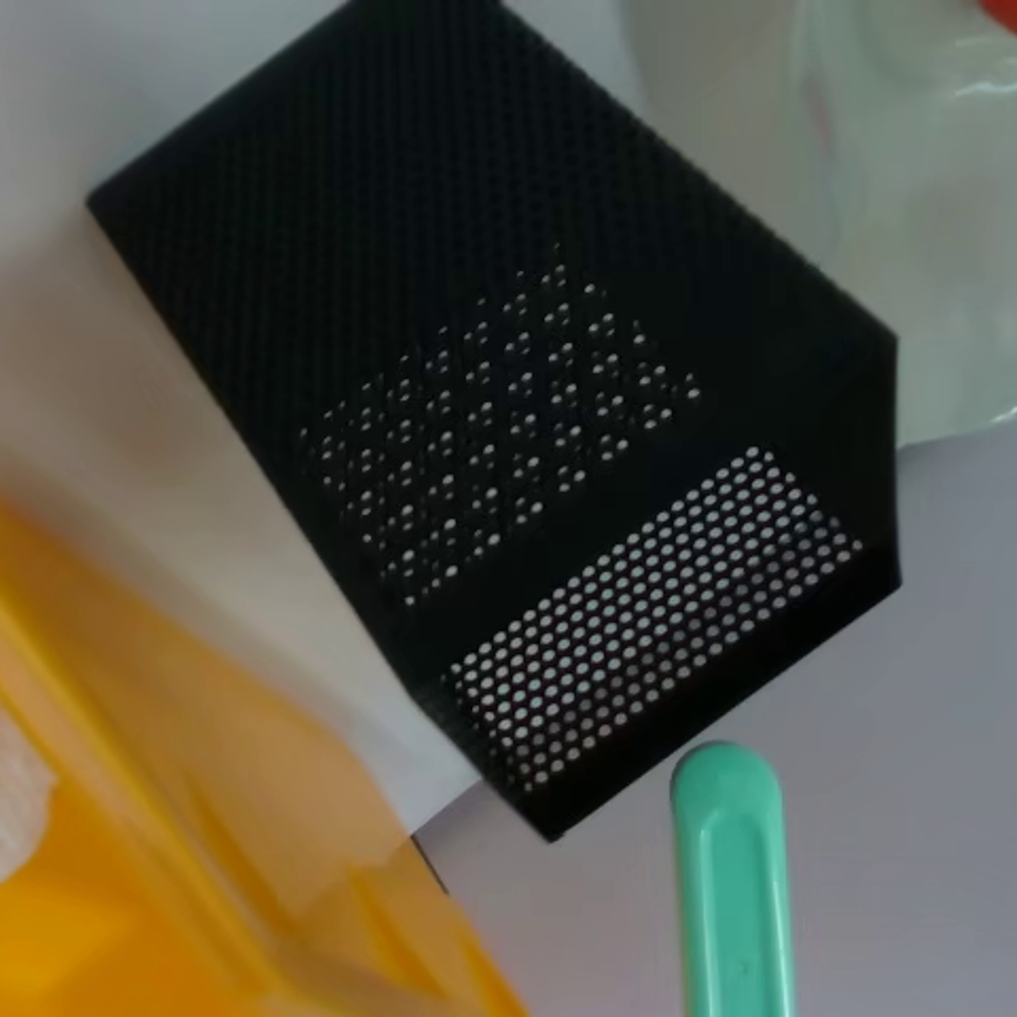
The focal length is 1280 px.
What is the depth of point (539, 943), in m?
0.42
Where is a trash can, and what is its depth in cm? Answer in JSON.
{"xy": [11, 958], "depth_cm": 35.5}
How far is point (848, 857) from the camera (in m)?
0.39
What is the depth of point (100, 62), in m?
0.20
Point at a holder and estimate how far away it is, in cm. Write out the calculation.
Pixel: (541, 424)
Opposite edges: (301, 531), (742, 208)
Apparent span = √((742 - 301)² + (531 - 208)²) = 547 px
Physical span ≈ 7.1 cm
Depth = focal length · physical span / apparent span = 1280 · 7.1 / 547 = 16.6 cm
